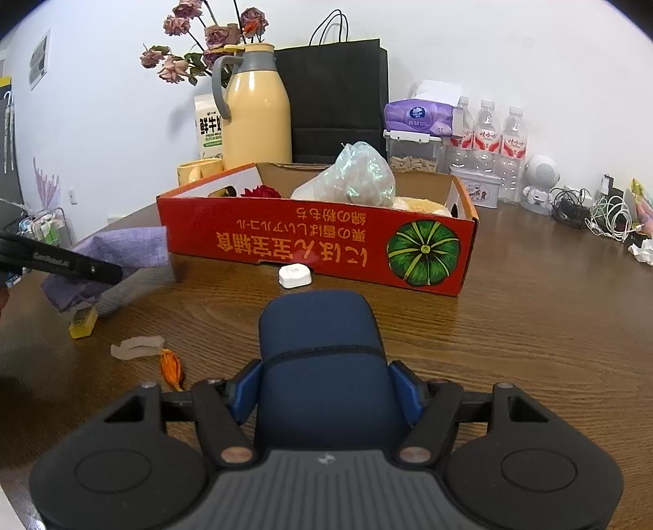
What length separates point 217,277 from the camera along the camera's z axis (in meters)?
0.28

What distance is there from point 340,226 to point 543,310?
202 millimetres

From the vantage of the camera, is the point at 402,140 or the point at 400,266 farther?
the point at 402,140

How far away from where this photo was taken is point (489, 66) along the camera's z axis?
461mm

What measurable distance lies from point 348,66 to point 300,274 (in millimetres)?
500

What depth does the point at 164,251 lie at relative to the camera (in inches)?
9.44

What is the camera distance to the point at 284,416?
4.03 inches

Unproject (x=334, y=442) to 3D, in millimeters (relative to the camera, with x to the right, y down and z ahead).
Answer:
(2, 51, 95)

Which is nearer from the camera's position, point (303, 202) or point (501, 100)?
point (303, 202)

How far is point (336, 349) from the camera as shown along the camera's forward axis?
4.69 inches

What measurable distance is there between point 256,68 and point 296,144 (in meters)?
0.21

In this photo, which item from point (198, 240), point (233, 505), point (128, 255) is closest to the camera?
point (233, 505)

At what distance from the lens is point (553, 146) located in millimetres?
496

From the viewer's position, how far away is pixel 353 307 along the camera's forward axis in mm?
135

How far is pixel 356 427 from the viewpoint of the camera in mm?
98

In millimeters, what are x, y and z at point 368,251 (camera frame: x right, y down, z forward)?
(34, -35, 250)

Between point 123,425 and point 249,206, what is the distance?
0.23 m

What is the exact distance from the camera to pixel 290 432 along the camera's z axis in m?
0.10

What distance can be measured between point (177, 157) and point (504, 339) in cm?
103.3

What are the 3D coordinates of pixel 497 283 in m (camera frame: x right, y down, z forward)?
(0.169, -0.010, 0.269)

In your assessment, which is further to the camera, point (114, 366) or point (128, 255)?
point (128, 255)

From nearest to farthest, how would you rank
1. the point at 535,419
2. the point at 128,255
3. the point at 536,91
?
the point at 535,419 → the point at 128,255 → the point at 536,91

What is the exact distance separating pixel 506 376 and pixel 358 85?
1.899 feet
